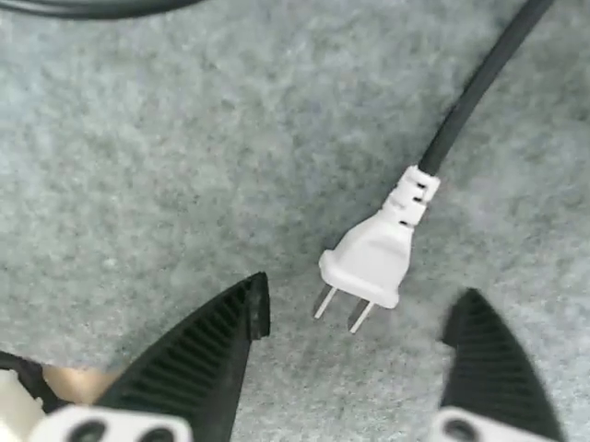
> How far into the scene is the spot at pixel x=159, y=55, counting from the camera? Reply in plain English.
Estimated at 10.7 cm.
> Report the depth value at the spot at pixel x=514, y=288. Reply in plain English.
Close to 13.4 cm.
> Estimate depth: the white plug at x=371, y=261. Reply in plain English.
The camera is 12.2 cm from the white plug at x=371, y=261.
